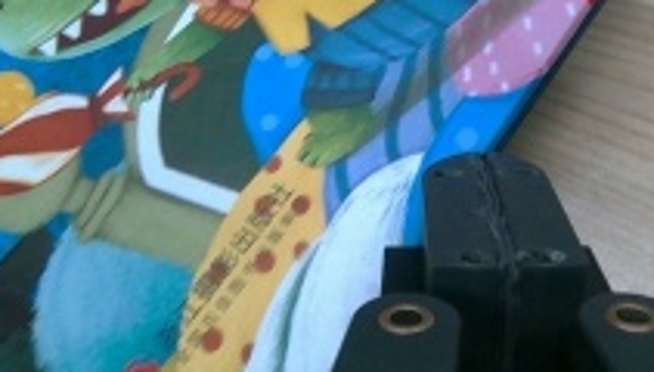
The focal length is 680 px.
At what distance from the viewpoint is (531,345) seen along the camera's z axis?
72 millimetres

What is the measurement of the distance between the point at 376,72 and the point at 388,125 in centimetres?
1.2

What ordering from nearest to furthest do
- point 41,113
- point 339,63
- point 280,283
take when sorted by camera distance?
point 280,283, point 339,63, point 41,113

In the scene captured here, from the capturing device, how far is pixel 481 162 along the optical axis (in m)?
0.093

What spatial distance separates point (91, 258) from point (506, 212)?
0.193ft

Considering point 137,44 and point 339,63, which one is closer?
point 339,63

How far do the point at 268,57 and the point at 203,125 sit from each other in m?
0.017

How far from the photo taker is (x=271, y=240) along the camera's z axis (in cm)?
9.5

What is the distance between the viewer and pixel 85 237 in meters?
0.104

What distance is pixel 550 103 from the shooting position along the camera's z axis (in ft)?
0.452

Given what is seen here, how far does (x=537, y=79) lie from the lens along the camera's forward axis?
0.100m

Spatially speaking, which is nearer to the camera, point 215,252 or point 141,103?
point 215,252

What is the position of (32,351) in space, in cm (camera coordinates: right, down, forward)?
(-3.8, 2.2, 9.6)

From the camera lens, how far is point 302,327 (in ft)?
0.288

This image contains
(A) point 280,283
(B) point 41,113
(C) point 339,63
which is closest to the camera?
(A) point 280,283

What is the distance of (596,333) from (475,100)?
0.151ft

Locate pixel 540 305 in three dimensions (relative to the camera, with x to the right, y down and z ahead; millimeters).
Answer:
(23, 13, 71)

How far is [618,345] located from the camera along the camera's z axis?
0.203 ft

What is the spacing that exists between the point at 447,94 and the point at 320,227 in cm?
2.9

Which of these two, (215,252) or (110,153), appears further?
(110,153)

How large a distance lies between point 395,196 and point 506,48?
0.033m

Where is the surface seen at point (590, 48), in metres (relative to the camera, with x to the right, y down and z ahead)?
(0.058, -0.030, 0.140)

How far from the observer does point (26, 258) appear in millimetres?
103
